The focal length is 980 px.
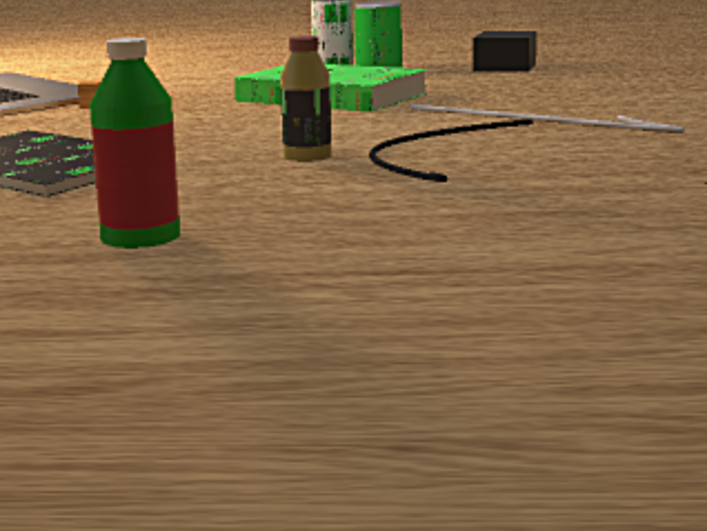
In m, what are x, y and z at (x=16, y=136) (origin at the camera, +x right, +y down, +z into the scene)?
(-0.388, -0.148, 1.091)

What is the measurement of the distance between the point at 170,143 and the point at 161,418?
301 mm

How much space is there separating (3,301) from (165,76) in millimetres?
1024

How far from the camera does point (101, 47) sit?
204.6cm

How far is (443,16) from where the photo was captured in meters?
2.420

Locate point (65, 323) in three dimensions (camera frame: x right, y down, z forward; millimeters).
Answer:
(-178, 36, 599)

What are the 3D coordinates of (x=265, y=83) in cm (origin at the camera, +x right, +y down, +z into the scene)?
(-11.8, -24.6, 131.0)

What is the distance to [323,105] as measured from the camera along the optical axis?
0.982 m

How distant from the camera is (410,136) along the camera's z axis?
107.1 centimetres

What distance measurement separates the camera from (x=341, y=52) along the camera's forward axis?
1.556 meters

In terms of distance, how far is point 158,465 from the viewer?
445 millimetres

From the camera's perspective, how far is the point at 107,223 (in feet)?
2.417

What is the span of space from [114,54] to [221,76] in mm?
886

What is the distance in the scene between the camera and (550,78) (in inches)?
57.12

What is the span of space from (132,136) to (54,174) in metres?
0.239

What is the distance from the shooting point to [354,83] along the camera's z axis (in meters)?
1.251
